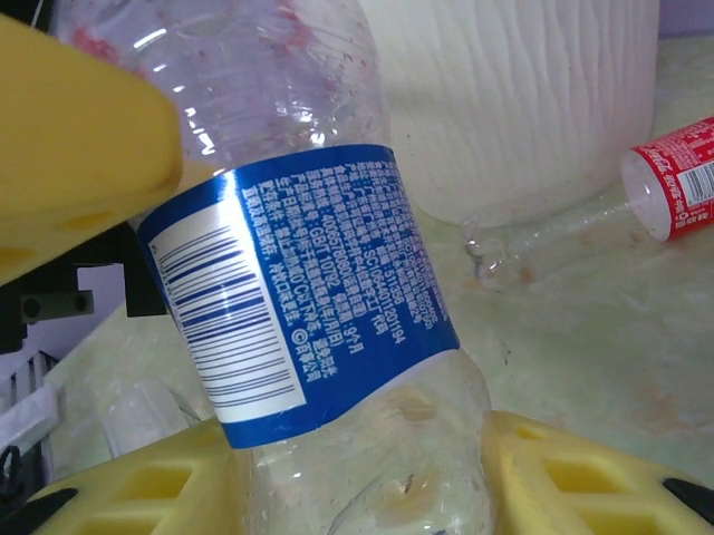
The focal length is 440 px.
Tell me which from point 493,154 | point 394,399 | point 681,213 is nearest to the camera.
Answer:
point 394,399

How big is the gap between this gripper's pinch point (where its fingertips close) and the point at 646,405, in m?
0.20

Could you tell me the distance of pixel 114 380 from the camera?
19.02 inches

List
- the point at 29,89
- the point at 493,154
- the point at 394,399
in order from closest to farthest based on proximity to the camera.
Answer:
the point at 29,89, the point at 394,399, the point at 493,154

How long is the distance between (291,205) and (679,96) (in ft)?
1.40

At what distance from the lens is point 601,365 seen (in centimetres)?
25.1

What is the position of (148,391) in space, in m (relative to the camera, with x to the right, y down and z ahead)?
(-0.170, 0.099, 0.347)

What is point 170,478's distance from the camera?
71 millimetres

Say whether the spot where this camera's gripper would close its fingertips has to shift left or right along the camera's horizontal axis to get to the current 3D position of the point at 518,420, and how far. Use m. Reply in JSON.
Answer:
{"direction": "right", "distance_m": 0.029}

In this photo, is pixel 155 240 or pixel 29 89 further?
pixel 155 240

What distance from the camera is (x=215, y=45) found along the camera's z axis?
0.08 m

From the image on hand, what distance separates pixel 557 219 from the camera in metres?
0.33

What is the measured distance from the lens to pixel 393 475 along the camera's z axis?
0.214 feet

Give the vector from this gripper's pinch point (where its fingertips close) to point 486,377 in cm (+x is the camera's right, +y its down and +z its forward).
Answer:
(8.0, 3.4, 18.7)

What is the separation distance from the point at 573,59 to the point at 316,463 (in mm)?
279

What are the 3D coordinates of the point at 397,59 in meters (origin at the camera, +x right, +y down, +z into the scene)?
(0.023, -0.128, 0.265)

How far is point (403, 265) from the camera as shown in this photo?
0.247ft

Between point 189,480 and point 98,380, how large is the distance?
52.3 cm

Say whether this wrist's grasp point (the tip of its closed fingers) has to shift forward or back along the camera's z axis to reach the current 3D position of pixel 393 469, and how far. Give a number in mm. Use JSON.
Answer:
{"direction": "back", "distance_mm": 27}

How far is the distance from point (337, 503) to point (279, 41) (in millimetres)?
79

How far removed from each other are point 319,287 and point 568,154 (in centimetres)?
28.9

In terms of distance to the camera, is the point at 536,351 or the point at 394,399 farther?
the point at 536,351

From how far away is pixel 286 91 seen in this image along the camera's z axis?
7.5 centimetres

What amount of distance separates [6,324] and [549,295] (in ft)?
0.95

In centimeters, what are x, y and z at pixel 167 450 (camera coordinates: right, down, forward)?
(-3.4, 3.2, 7.6)

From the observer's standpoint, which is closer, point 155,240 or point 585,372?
point 155,240

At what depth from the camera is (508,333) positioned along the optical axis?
0.960 ft
